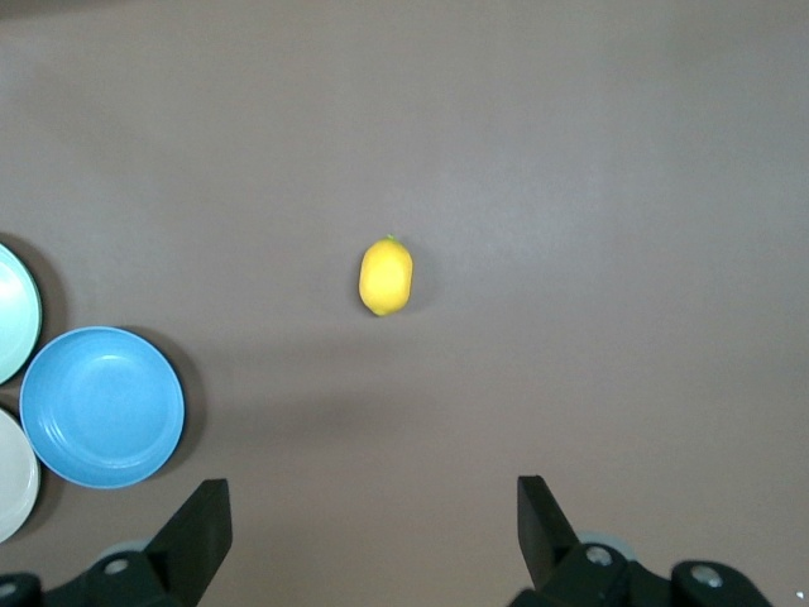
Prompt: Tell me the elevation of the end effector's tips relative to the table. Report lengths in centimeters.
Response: 43.5

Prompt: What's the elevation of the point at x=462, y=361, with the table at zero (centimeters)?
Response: 0.0

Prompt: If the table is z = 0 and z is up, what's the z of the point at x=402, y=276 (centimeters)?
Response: 5.8

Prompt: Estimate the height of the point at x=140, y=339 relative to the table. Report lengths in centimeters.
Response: 2.1

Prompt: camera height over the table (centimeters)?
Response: 59.4

